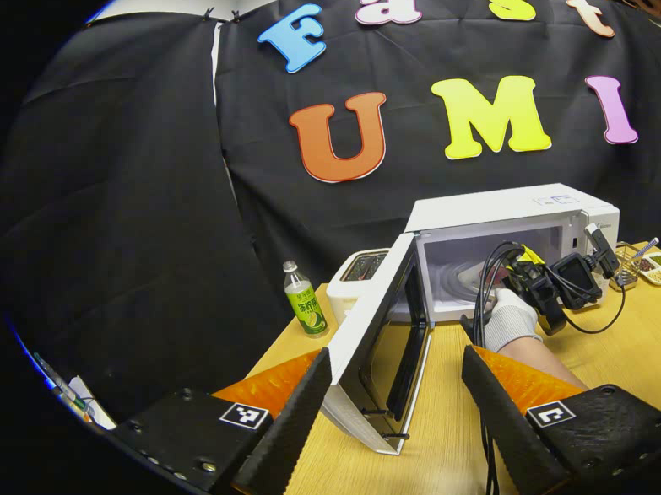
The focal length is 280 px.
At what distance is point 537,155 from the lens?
1.890 ft

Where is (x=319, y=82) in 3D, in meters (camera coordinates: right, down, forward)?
(-0.072, -0.568, 0.690)

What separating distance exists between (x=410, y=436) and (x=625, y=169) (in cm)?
105.3

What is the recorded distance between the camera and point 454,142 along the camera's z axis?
0.66m

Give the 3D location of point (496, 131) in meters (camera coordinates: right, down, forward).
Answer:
(0.460, -0.389, 0.601)

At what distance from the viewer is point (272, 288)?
0.91 m

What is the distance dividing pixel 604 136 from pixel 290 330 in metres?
1.14

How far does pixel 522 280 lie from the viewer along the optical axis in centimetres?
28.4

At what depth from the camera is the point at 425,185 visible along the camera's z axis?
72.3 cm

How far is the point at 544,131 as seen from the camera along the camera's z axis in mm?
541

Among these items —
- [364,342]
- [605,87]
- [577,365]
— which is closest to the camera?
[364,342]

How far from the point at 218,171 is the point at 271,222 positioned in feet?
0.84

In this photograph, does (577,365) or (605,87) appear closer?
(577,365)

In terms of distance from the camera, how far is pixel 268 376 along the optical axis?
11.8 cm

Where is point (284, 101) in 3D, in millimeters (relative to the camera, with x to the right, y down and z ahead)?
(-178, -505, 728)

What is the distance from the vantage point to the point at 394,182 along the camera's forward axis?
0.74m

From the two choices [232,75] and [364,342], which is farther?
[232,75]

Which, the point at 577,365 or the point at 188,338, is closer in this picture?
the point at 577,365

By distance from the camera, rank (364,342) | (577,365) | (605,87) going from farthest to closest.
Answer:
(605,87), (577,365), (364,342)

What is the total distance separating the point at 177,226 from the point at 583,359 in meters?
1.01

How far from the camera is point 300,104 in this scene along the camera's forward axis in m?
0.72

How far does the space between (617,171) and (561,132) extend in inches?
10.54

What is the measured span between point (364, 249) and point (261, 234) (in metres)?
0.34
